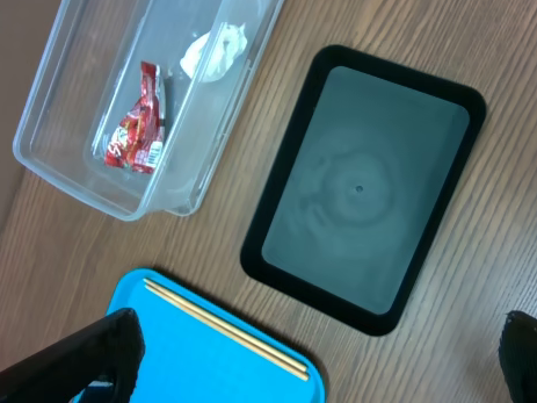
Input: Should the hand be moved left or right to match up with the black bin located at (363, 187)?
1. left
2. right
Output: 2
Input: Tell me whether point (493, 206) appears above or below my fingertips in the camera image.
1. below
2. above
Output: 2
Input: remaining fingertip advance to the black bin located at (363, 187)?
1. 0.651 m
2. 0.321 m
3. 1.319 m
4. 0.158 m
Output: 2
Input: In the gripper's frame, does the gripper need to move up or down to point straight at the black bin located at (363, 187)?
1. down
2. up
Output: 1
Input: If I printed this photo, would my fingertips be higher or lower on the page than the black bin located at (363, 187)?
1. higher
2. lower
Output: 2
